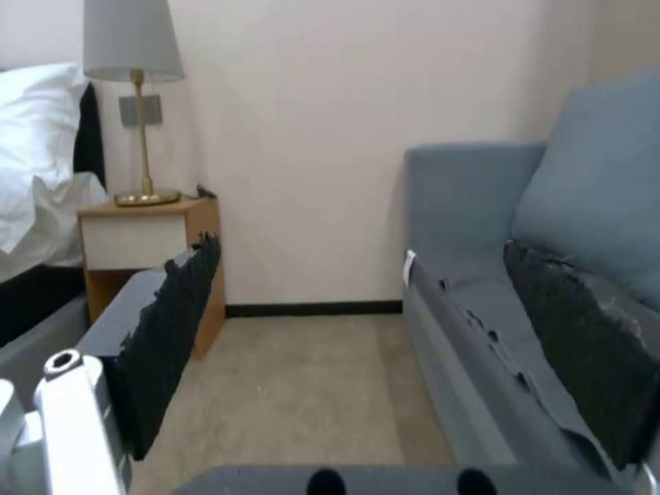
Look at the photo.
Operator: Work out how far the surface at (629, 174) is from the camera's viewpoint.
Robot: 83.3 cm.
Operator: Work out how far the surface at (232, 42) is from the camera's viewpoint.
Robot: 141.1 cm.
Operator: Work out how far the surface at (355, 446) is from the camera's viewpoint.
Robot: 89.6 cm.
Operator: Work out how far the surface at (247, 283) is from the camera's viewpoint.
Robot: 156.9 cm.
Operator: Work out how far the surface at (371, 412) is from the camera's viewpoint.
Robot: 101.1 cm.
Operator: Work out how far the surface at (591, 146) is from the camera's viewpoint.
Robot: 98.4 cm.
Operator: Calculate the distance from the surface at (629, 174) to the surface at (247, 283).
Robot: 137.6 cm.
Operator: How far away does the surface at (495, 457) sit from the point where this was shot?
Robot: 53.4 cm.
